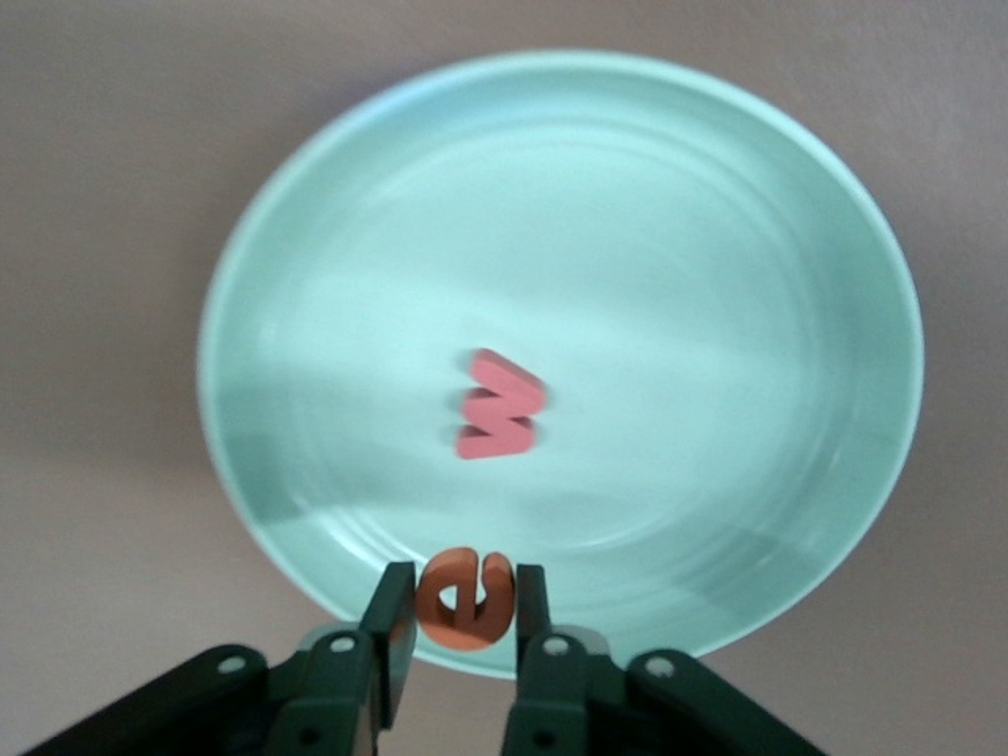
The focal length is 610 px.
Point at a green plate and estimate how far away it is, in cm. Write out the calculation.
Location: (756, 268)
Opposite edges: (208, 293), (920, 405)
Apparent size = √((920 - 208)² + (405 - 293)²) = 721 px
Actual size ≈ 19.0 cm
Depth = focal length · actual size / apparent size = 610 · 19.0 / 721 = 16.1 cm
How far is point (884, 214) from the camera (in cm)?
16.8
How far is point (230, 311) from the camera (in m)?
0.16
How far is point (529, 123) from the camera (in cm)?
14.9
